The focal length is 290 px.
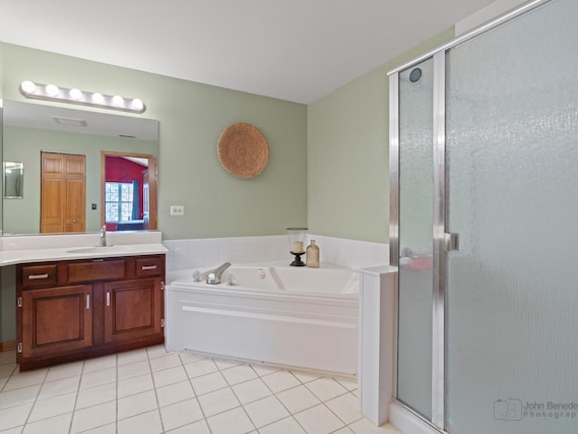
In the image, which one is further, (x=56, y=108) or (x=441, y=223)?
(x=56, y=108)

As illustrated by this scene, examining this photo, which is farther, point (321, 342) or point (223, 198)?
point (223, 198)

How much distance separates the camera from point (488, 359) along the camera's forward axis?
133 centimetres

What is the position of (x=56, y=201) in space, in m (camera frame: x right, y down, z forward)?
(-2.01, -0.13, 2.49)

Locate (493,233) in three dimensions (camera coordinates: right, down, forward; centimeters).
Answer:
(90, 7, 132)

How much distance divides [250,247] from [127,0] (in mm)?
2384

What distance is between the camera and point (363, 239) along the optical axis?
2919 millimetres

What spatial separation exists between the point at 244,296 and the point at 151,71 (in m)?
2.31

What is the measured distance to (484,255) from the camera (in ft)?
4.41

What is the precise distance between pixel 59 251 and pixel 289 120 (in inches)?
106

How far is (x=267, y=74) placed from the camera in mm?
2874

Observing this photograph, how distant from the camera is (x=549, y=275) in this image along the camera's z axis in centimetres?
115

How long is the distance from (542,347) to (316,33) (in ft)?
7.46

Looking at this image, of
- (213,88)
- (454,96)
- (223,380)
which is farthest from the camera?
(213,88)

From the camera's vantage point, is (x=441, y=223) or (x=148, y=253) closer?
(x=441, y=223)

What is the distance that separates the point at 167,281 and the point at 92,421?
1184mm

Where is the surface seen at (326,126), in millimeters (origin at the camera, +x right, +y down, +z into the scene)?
(429, -1045, 3415)

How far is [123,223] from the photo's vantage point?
275 centimetres

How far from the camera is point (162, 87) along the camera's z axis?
2.90 m

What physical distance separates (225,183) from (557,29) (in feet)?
9.02

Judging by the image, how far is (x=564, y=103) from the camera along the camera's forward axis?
1.11 m

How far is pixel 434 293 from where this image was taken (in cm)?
152

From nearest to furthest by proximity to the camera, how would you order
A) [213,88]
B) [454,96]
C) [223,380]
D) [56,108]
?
[454,96]
[223,380]
[56,108]
[213,88]
